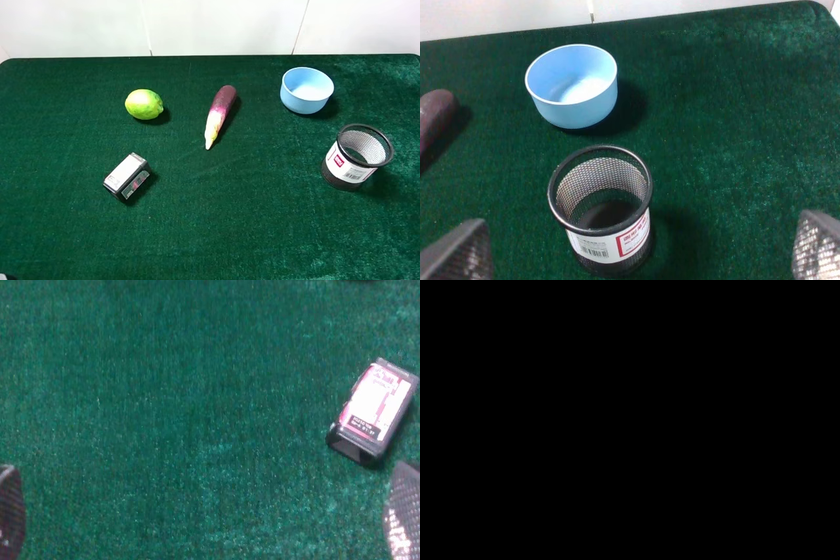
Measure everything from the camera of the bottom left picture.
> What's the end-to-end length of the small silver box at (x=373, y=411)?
About 8.5 centimetres
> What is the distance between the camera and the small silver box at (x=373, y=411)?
About 36.1 centimetres
